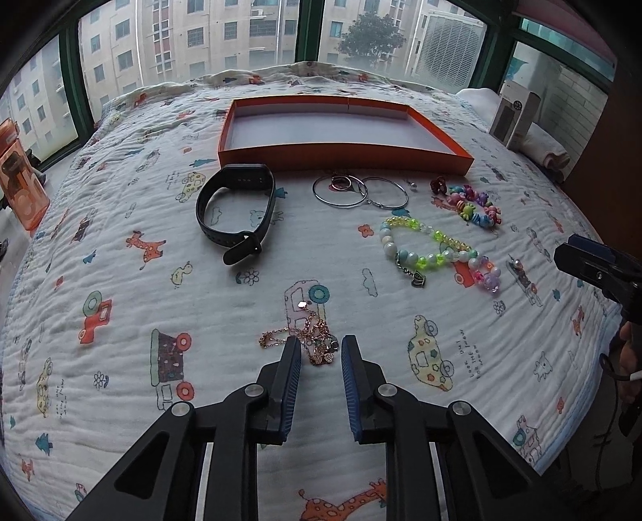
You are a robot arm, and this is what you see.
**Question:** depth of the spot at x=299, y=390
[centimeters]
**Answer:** approximately 11.9 centimetres

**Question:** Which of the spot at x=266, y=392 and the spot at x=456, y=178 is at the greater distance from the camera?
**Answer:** the spot at x=456, y=178

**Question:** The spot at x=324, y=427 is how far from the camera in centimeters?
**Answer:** approximately 10.9 centimetres

